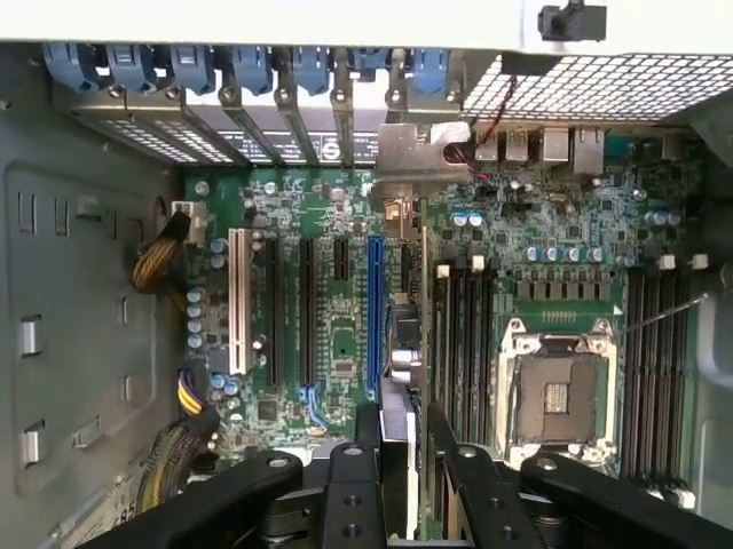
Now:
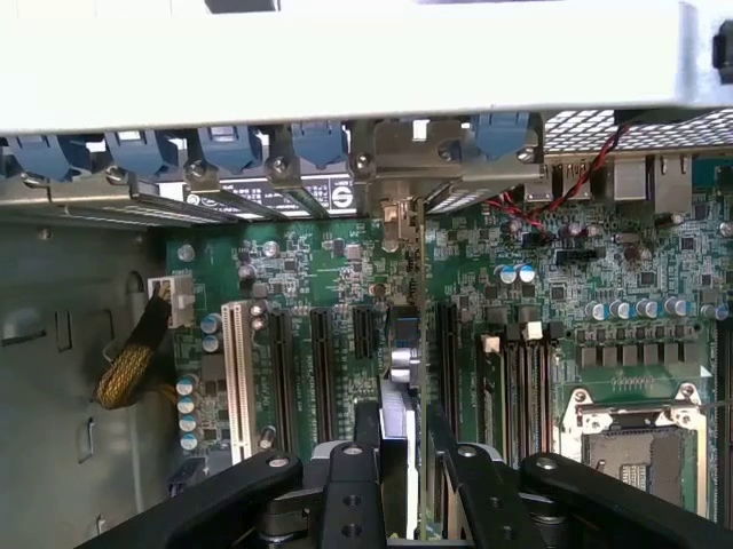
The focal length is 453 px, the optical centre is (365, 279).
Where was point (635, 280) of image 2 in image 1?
[564, 232]
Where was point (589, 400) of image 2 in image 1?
[523, 329]
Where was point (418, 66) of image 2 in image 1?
[367, 18]
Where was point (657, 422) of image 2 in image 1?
[577, 349]
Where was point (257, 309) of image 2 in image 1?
[257, 234]
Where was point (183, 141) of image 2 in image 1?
[220, 72]
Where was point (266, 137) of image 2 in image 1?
[276, 73]
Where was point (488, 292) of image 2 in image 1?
[445, 234]
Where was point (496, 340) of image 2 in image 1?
[446, 267]
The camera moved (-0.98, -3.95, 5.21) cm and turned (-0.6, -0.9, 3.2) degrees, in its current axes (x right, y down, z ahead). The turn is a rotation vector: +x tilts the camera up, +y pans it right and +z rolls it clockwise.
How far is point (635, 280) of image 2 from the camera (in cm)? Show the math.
Same point in image 1: (564, 232)
Lens distortion: small
Corrected for the turn = (564, 232) rotated by (0.6, 0.9, -3.2) degrees = (570, 216)
Shift in x = 570 - 635 = -65 px
Pixels from centre = 570 - 365 = 205 px
Depth = (focal length * move right - pixels from centre * move ahead) / shift = (453 * (-0.98) - 205 * 5.21) / (-65) = (-443.94 - 1068.05) / (-65) = -1511.99 / (-65) = 23.3 cm
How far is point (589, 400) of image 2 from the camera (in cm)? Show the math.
Same point in image 1: (523, 329)
Lens distortion: small
Corrected for the turn = (523, 329) rotated by (0.6, 0.9, -3.2) degrees = (533, 315)
Shift in y = 315 - 400 = -85 px
Pixels from centre = 315 - 279 = 36 px
Depth = (focal length * move down - pixels from centre * move ahead) / shift = (453 * (-3.95) - 36 * 5.21) / (-85) = (-1789.35 - 187.56) / (-85) = -1976.91 / (-85) = 23.3 cm
